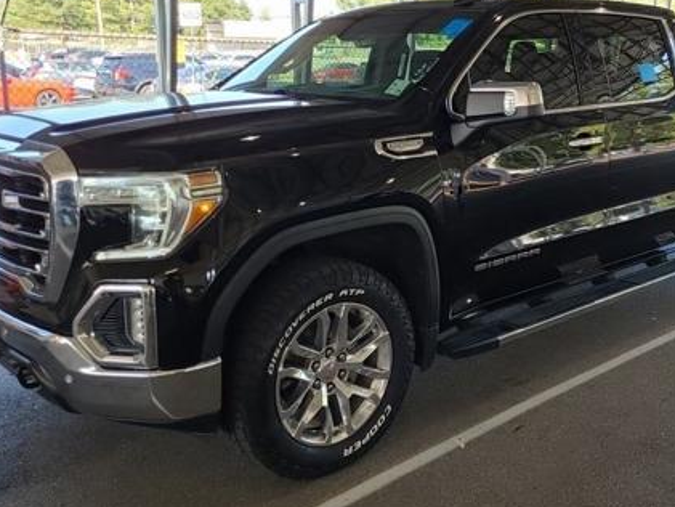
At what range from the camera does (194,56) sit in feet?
38.4

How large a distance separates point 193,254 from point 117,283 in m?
0.28

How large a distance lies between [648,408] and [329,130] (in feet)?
7.23

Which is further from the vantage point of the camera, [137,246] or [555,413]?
[555,413]

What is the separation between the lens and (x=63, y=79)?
11.5m

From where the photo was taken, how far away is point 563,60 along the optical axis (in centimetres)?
412

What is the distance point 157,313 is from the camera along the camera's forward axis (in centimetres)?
284

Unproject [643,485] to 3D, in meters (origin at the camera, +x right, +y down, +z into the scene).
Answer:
(1.29, 0.97, 3.25)

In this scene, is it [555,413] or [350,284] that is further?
[555,413]

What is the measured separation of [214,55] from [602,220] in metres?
8.86

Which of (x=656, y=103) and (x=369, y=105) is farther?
(x=656, y=103)

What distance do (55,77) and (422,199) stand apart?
945 centimetres

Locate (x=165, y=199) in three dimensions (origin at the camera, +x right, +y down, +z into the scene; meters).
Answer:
(-0.61, -0.19, 2.83)

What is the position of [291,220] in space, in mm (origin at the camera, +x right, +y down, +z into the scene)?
(-179, -130, 3060)

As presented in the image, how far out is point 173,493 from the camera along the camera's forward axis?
11.0 feet

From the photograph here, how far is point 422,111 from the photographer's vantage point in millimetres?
3531

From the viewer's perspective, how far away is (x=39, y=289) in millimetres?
3028

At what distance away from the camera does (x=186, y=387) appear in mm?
2926

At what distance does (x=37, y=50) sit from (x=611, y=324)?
853cm

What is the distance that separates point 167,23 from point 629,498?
928cm

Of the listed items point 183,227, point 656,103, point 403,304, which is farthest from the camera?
point 656,103

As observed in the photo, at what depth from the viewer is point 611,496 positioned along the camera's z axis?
3180 millimetres

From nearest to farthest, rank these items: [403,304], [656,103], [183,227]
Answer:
[183,227], [403,304], [656,103]
